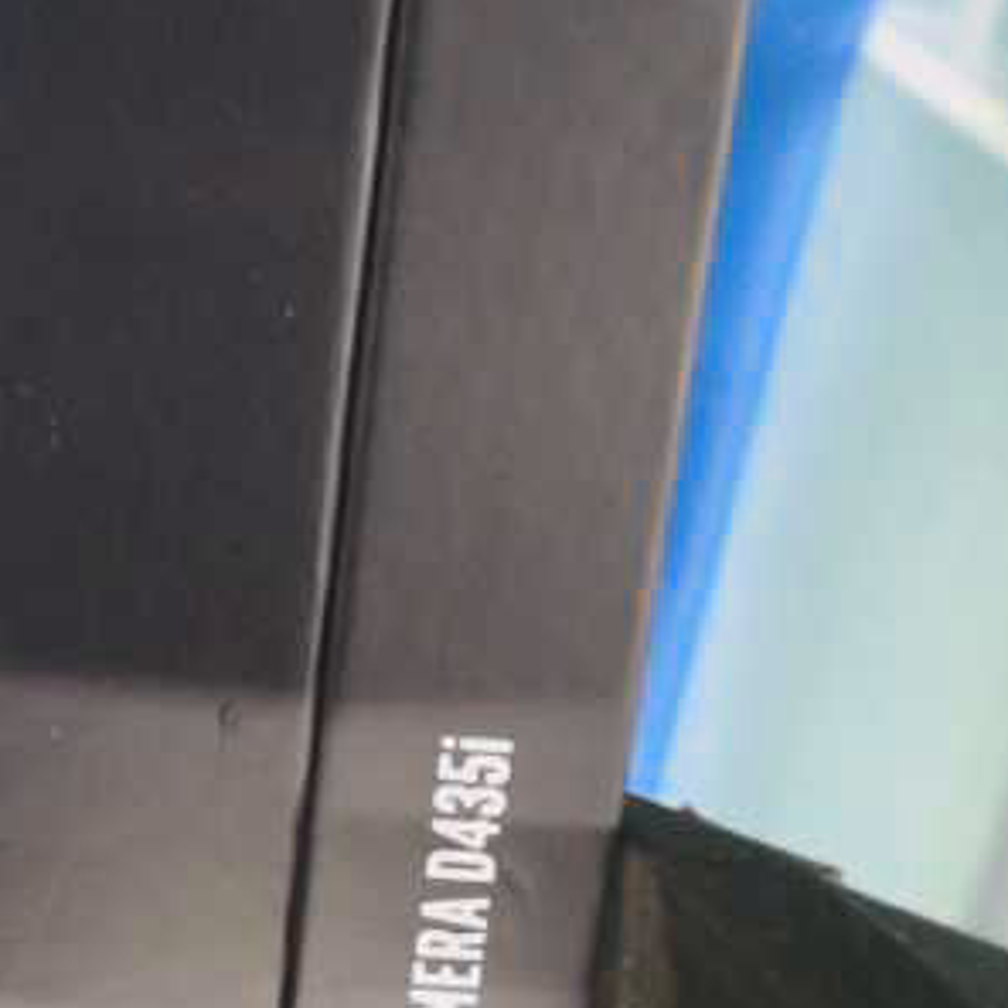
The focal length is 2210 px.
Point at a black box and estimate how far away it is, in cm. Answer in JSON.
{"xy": [563, 69], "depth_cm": 12.5}
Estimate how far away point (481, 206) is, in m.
0.13
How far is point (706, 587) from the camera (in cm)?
27.6
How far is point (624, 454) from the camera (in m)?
0.13
